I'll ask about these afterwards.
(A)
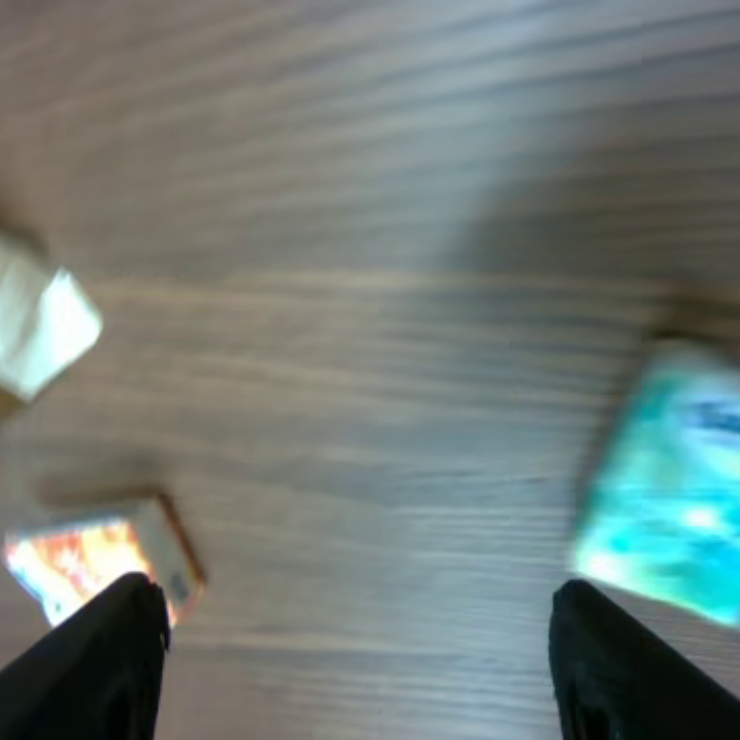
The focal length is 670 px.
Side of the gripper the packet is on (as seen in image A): right
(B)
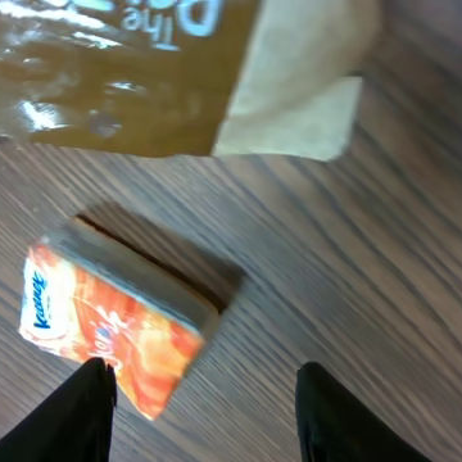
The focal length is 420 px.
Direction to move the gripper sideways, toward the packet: left.
